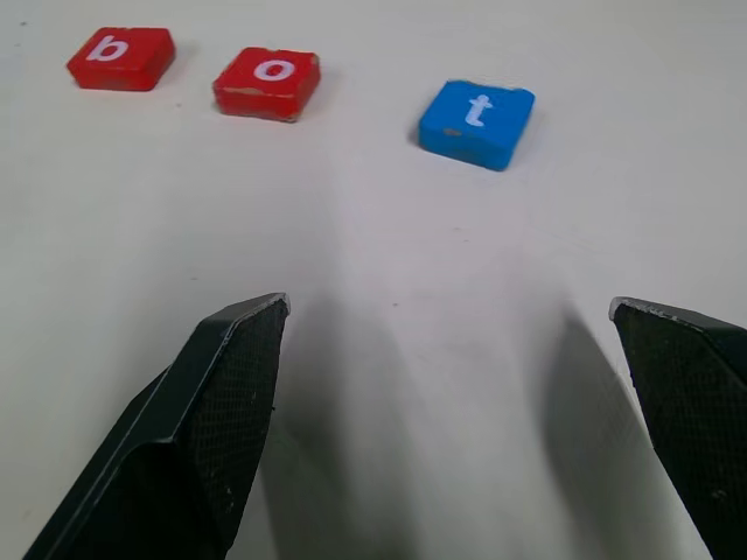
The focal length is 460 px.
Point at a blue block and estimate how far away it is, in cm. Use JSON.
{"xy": [473, 123], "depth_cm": 14.0}
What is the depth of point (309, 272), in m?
0.12
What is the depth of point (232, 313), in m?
0.08
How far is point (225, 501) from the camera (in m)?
0.07
